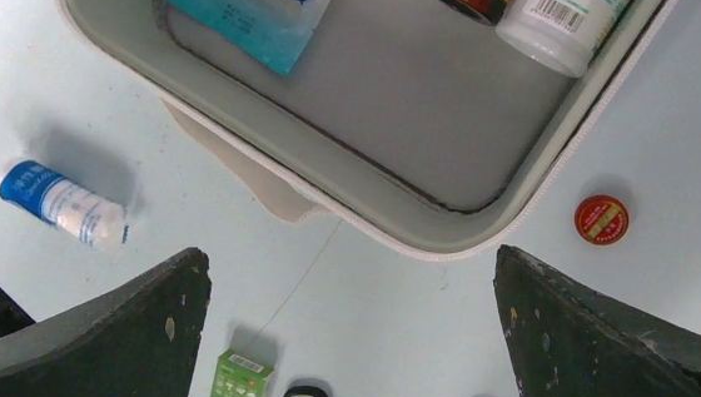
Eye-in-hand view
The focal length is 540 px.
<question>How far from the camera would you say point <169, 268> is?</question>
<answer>approx. 12.2cm</answer>
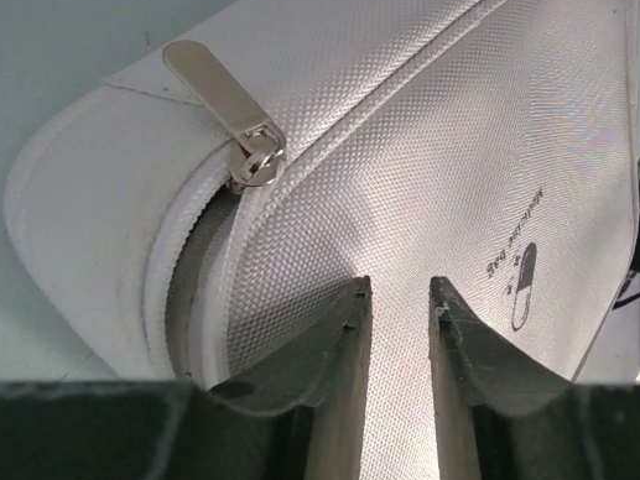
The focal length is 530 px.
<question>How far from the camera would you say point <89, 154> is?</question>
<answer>approx. 14.2cm</answer>
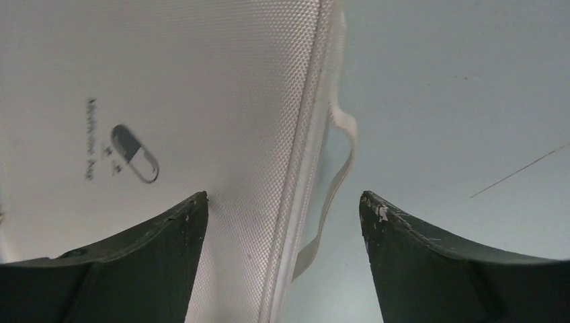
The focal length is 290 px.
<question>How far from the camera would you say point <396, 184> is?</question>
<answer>approx. 20.3cm</answer>
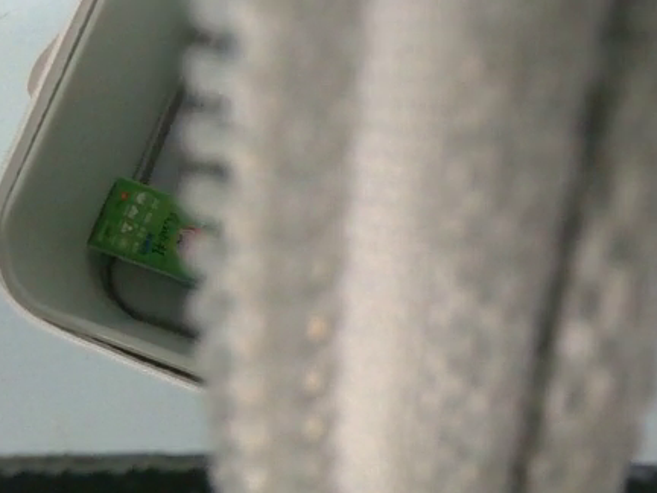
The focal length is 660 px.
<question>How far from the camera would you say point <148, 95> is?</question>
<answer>approx. 33.5cm</answer>
